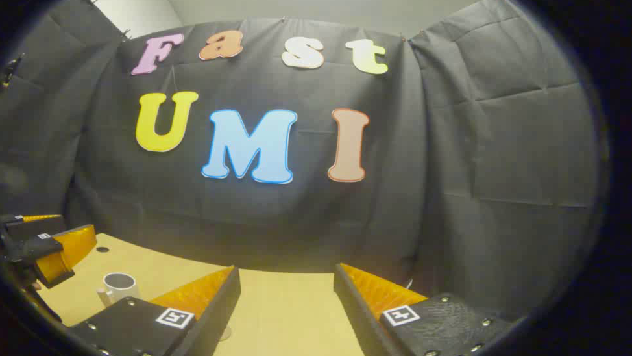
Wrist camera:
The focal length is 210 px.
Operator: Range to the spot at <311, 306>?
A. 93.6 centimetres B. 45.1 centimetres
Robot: B.
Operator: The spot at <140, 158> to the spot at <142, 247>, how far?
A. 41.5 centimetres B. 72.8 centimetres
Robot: A.
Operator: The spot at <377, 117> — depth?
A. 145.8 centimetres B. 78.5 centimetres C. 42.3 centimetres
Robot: B.
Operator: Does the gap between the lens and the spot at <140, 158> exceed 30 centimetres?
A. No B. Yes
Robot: B.
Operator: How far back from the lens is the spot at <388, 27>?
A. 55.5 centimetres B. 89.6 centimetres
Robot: B.
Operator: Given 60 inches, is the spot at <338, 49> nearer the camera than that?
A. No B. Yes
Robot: B.
